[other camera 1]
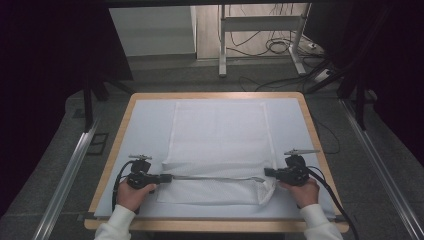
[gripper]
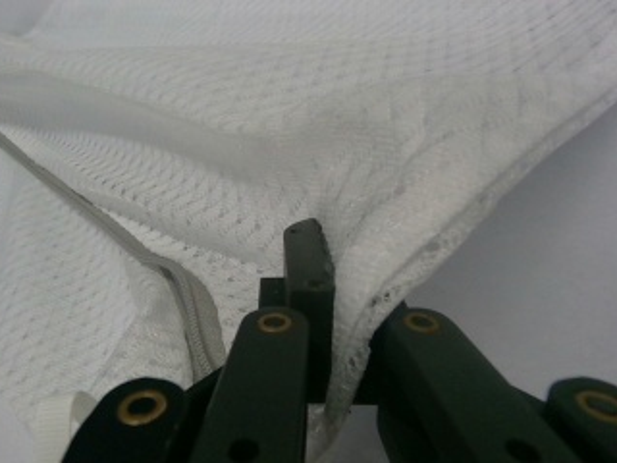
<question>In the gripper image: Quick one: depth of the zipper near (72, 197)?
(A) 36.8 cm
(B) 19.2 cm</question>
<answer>B</answer>
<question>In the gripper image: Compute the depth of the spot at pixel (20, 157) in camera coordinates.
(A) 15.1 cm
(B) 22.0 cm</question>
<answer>B</answer>
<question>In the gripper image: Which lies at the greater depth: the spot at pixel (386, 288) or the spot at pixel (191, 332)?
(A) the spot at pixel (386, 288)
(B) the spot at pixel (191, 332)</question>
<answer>B</answer>
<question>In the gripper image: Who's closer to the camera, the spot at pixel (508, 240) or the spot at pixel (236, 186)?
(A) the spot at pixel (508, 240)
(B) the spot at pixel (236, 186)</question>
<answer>A</answer>
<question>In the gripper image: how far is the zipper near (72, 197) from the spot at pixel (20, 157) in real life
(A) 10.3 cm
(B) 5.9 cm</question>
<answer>B</answer>
